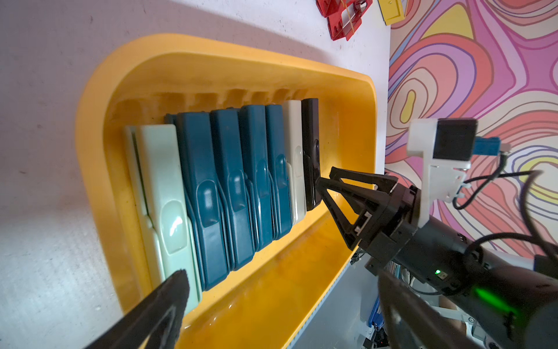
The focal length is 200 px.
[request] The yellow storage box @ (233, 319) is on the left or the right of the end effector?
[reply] left
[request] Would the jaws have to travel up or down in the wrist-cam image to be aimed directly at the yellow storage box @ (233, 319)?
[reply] down
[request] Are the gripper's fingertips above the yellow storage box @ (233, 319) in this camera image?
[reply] yes
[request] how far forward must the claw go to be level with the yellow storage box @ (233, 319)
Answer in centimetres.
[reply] 5cm
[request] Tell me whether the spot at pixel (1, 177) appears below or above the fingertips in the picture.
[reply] above
